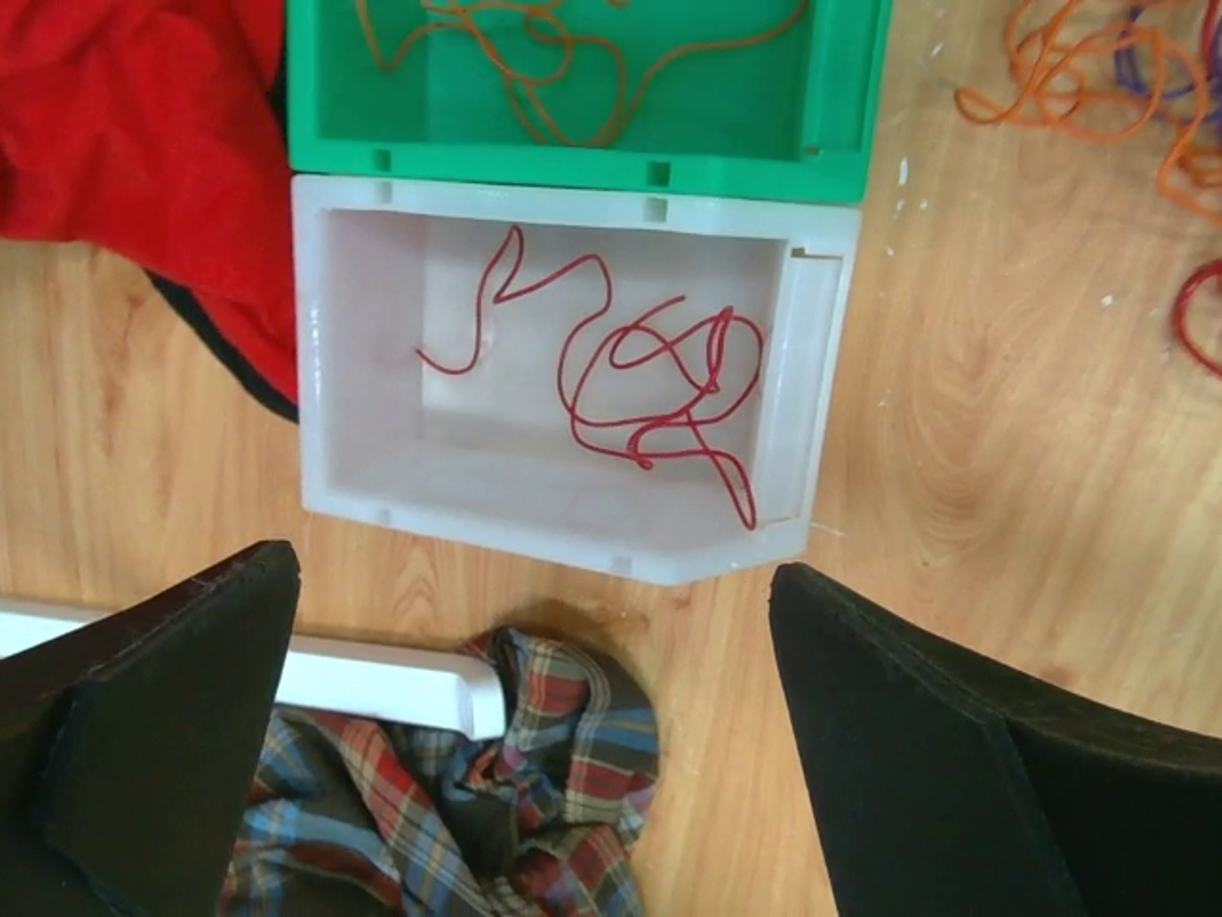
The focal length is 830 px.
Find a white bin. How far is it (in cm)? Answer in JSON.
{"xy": [443, 457], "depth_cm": 34.9}
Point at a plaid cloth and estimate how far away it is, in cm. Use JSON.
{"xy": [409, 820], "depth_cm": 36.6}
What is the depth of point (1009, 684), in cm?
9.0
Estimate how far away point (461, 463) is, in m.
0.343
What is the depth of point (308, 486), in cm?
30.6
